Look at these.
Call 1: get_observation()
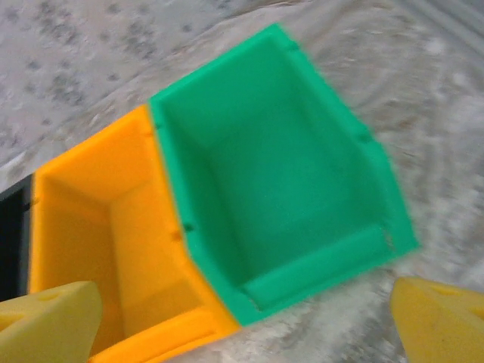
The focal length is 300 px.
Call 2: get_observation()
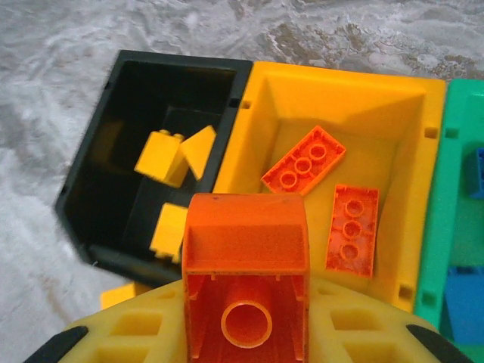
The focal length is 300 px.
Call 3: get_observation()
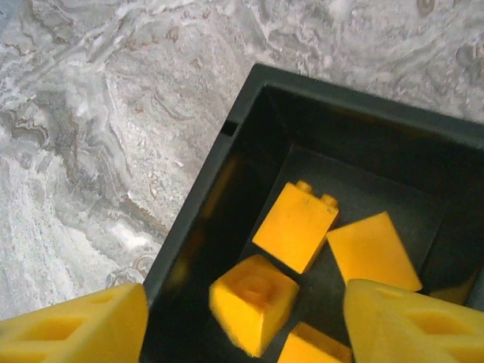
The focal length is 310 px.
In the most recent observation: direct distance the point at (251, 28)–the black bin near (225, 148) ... 15.3cm
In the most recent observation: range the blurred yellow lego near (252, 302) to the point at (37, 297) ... 20.5cm
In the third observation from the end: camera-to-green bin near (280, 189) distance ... 25.0cm
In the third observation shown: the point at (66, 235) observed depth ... 25.8cm
